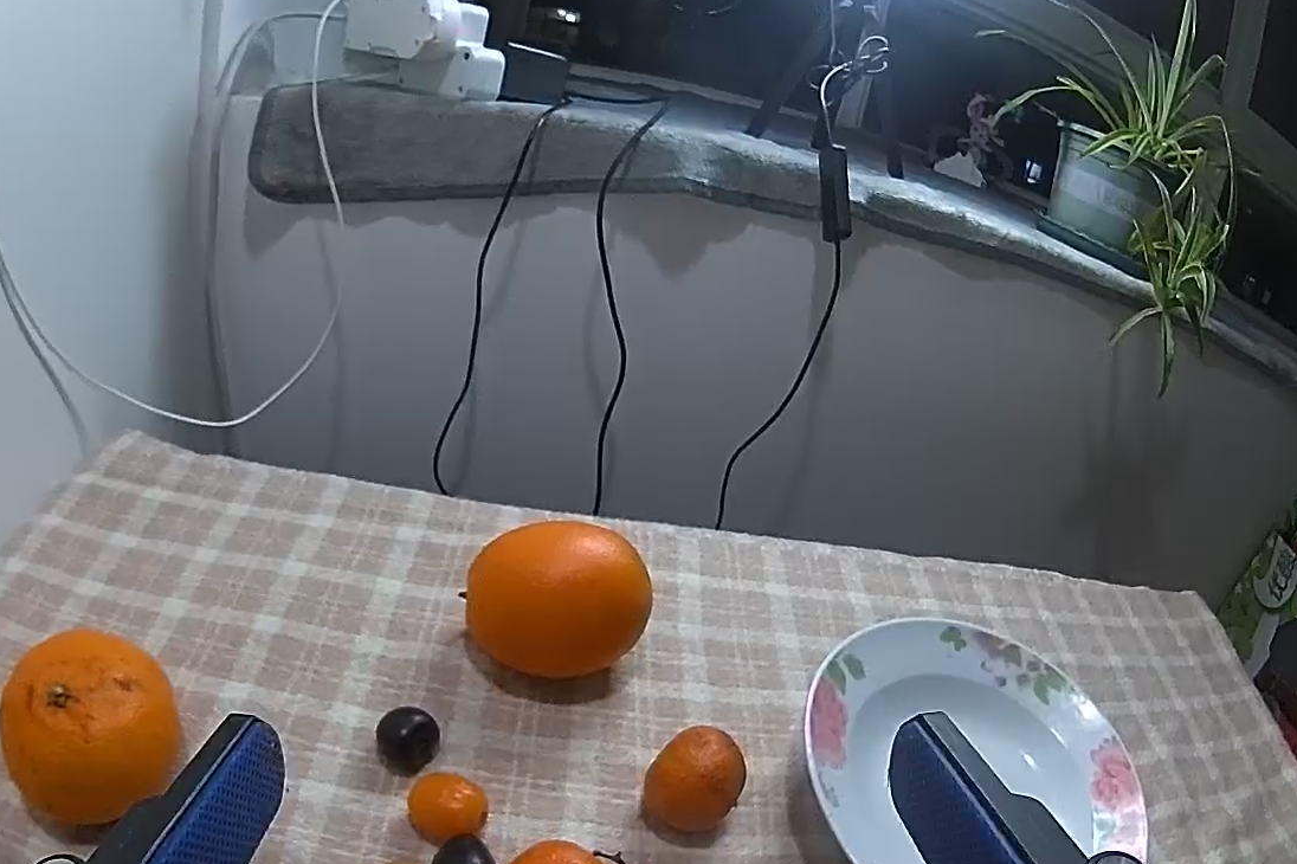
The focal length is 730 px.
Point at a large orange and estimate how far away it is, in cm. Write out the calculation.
Location: (557, 600)
Opposite edges: (466, 600), (652, 600)
Apparent size = 652 - 466 = 186 px
Real size ≈ 7.4 cm
Distance = focal length * real size / apparent size = 730 * 7.4 / 186 = 29.0 cm
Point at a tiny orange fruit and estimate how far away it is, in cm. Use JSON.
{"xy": [696, 777], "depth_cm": 23.8}
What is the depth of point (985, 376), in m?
0.536
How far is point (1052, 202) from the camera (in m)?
0.555
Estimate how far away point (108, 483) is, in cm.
34.7
